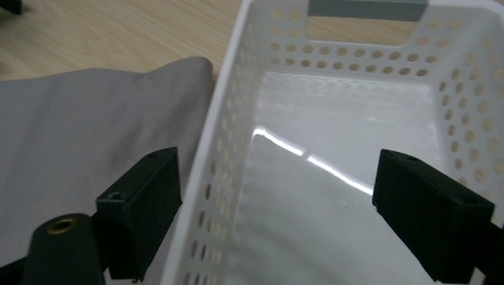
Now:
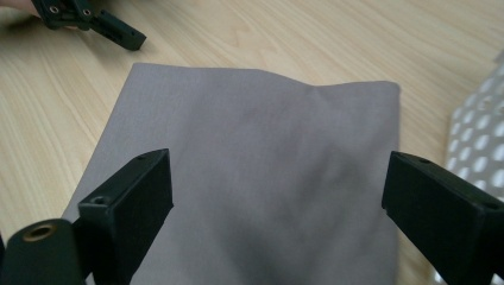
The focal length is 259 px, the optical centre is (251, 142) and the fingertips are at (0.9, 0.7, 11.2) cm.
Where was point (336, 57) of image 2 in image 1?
[174, 47]
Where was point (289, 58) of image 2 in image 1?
[133, 56]
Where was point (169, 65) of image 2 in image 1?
[14, 80]
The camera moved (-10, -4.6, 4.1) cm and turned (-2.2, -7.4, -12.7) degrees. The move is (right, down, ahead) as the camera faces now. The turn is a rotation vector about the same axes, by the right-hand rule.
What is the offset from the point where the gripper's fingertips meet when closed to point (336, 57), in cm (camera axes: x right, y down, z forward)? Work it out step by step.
In image 1: (174, 47)
Lens distortion: small
With the camera's turn undone = (174, 47) rotated by (2.2, 7.4, 12.7) degrees = (231, 27)
Shift in x = 231 - 336 = -105 px
Pixels from centre = 231 - 251 = -20 px
Depth = (focal length * move right - pixels from centre * move ahead) / shift = (259 * (-10) - (-20) * 4.1) / (-105) = (-2590 - (-82)) / (-105) = -2508 / (-105) = 23.9 cm
Right of the camera = (x - centre x) * depth / focal length = (336 - 251) * 23.9 / 259 = 7.8 cm
Down from the camera = (y - centre y) * depth / focal length = (57 - 142) * 23.9 / 259 = -7.8 cm
From the fingertips = (right, down, depth) - fingertips = (7.8, -7.8, 23.9) - (0.9, 0.7, 11.2) = (6.9, -8.5, 12.7) cm
Between the fingers? no
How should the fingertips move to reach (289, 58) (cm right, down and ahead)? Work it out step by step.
In image 1: (133, 56)
Lens distortion: small
With the camera's turn undone = (133, 56) rotated by (2.2, 7.4, 12.7) degrees = (191, 29)
Shift in x = 191 - 289 = -98 px
Pixels from centre = 191 - 251 = -60 px
Depth = (focal length * move right - pixels from centre * move ahead) / shift = (259 * (-10) - (-60) * 4.1) / (-98) = (-2590 - (-246)) / (-98) = -2344 / (-98) = 23.9 cm
Right of the camera = (x - centre x) * depth / focal length = (289 - 251) * 23.9 / 259 = 3.5 cm
Down from the camera = (y - centre y) * depth / focal length = (58 - 142) * 23.9 / 259 = -7.8 cm
From the fingertips = (right, down, depth) - fingertips = (3.5, -7.8, 23.9) - (0.9, 0.7, 11.2) = (2.6, -8.5, 12.7) cm
Between the fingers? no
